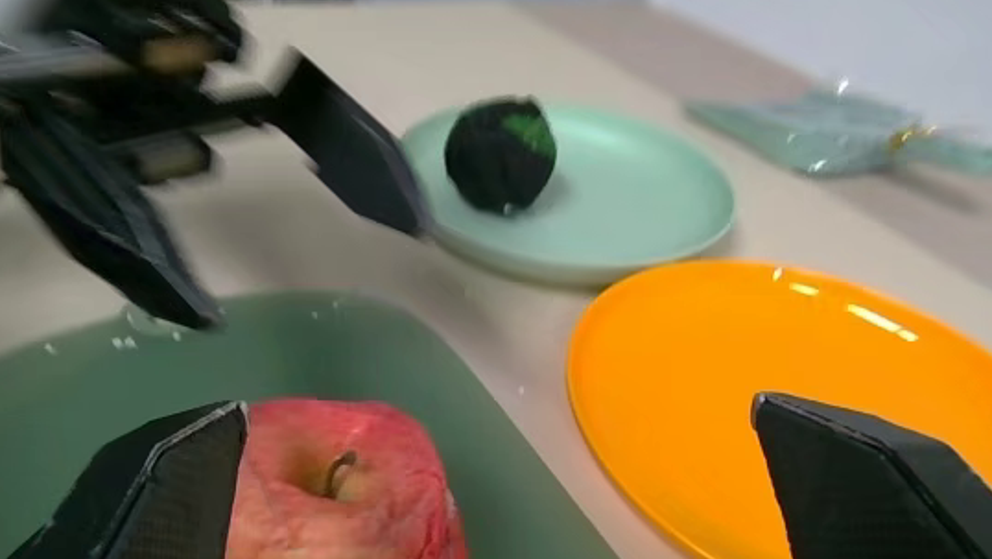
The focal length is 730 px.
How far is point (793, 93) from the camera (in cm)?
60.6
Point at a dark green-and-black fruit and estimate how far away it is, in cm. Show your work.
Pixel: (500, 154)
Edge pixels: (499, 98), (499, 214)
Apparent span = 214 - 98 = 116 px
Physical span ≈ 6.1 cm
Distance = focal length · physical span / apparent span = 730 · 6.1 / 116 = 38.4 cm
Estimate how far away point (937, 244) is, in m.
0.43
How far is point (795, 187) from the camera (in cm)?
47.6
